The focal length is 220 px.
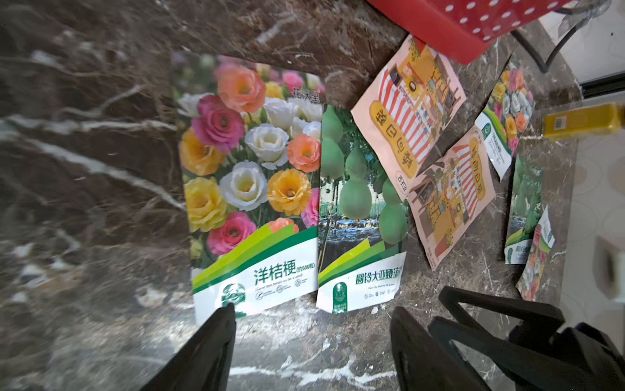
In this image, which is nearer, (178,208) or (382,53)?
(178,208)

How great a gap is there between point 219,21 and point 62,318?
19.3 cm

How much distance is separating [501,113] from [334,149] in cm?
32.4

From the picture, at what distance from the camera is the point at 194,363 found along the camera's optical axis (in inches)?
2.56

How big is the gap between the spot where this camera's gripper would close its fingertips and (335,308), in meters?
0.112

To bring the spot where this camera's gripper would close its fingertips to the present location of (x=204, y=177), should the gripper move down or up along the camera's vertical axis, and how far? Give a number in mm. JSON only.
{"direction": "up", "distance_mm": 62}

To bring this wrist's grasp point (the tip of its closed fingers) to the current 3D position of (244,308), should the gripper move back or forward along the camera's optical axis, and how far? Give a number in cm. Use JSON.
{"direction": "forward", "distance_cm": 6.8}

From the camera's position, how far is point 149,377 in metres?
0.140

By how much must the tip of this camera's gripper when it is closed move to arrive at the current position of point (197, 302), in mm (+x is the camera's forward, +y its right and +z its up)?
(55, -77, -19)

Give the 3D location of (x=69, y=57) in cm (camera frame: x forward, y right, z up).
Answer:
(11.8, -13.0, 7.0)

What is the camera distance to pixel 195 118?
0.147m

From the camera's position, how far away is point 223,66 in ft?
0.500

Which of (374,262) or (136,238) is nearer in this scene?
(136,238)

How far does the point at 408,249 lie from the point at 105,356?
0.885ft

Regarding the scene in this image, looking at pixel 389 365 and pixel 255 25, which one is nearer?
pixel 255 25

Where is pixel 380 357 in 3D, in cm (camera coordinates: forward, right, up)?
(24.1, 7.8, -16.7)

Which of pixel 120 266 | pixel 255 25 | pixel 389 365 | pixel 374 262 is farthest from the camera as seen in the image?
pixel 389 365

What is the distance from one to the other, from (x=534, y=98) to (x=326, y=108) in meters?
0.467

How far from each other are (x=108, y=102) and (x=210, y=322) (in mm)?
131

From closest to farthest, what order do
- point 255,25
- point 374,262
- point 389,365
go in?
1. point 255,25
2. point 374,262
3. point 389,365

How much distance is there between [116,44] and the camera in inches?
5.00

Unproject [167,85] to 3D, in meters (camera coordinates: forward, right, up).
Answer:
(0.139, -0.091, 0.065)

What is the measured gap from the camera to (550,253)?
476mm

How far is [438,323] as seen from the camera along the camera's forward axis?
0.170 meters

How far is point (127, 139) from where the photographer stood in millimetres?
131

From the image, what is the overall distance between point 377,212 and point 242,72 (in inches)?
6.55

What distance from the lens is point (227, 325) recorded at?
87 mm
